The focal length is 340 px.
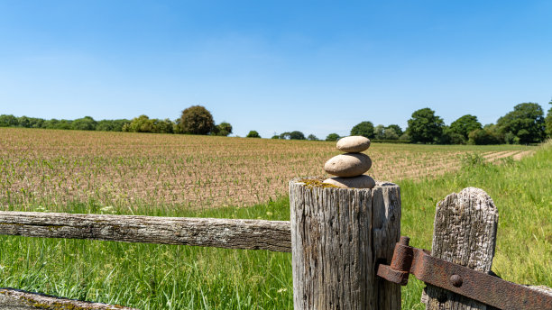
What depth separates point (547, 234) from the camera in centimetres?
514

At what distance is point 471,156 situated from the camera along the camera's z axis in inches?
537

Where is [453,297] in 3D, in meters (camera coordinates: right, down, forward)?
(0.67, 0.54, 1.28)

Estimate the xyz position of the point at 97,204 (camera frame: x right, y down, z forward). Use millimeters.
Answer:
(-3022, 834, 5711)

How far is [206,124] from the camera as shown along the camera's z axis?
248 ft

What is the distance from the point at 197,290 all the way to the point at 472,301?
7.67ft

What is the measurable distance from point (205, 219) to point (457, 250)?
1291 mm

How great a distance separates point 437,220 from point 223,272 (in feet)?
8.09

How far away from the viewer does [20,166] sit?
47.5ft

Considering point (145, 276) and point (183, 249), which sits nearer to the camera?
point (145, 276)

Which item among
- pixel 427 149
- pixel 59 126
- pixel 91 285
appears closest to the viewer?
pixel 91 285

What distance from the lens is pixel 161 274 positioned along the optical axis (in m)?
3.31

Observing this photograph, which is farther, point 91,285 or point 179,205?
point 179,205

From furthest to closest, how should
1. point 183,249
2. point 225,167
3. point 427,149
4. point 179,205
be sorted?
point 427,149 → point 225,167 → point 179,205 → point 183,249

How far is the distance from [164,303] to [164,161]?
16760mm

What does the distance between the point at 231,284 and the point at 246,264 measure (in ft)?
1.80

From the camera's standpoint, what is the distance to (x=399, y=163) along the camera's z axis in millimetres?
21141

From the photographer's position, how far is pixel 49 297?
73.9 inches

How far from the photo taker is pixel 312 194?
143 cm

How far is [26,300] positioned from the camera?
186 cm

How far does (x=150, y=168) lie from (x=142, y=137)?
1174 inches

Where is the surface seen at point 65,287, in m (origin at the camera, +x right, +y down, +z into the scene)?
(-1.88, 1.19, 3.01)

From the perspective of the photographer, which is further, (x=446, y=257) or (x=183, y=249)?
(x=183, y=249)
